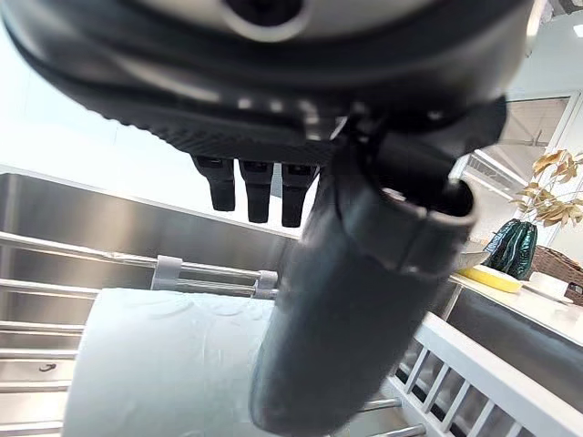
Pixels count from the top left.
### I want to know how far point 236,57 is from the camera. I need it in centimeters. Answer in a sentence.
I'd say 4.4 centimeters.

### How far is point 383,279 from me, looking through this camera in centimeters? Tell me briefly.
Roughly 5.8 centimeters from the viewpoint.

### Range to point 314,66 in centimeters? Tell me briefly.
Looks like 4.4 centimeters.

